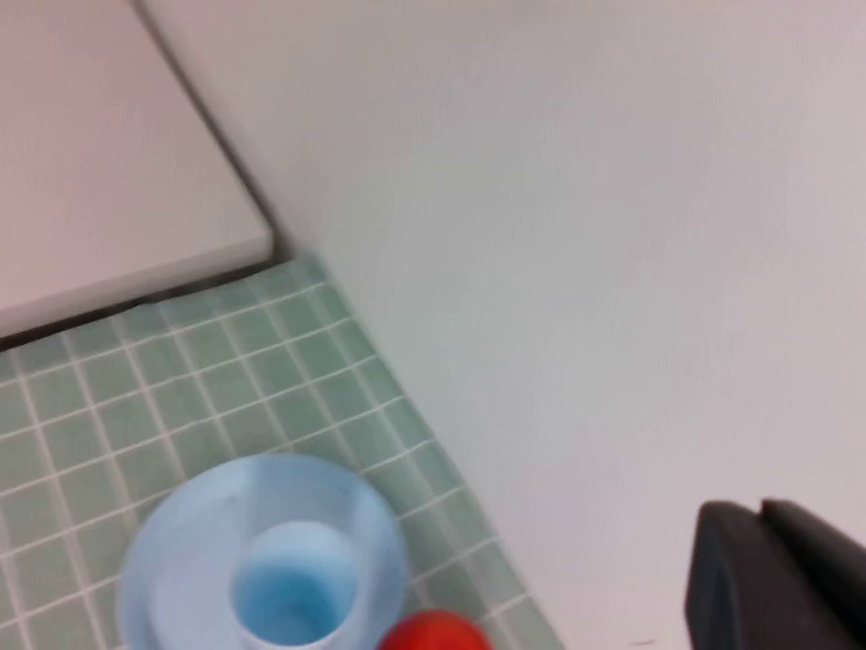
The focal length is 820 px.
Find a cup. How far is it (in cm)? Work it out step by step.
Position in the image: (291, 596)
Edges: (247, 552), (347, 615)
Size in pixels = sqrt((347 - 247)^2 + (615 - 552)^2) = 118 px
Real size ≈ 8.2 cm
Distance from the camera = focal length * real size / size in pixels = 820 * 8.2 / 118 = 57.0 cm
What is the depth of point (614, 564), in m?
0.494
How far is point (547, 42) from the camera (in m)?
0.381
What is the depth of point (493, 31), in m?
0.415
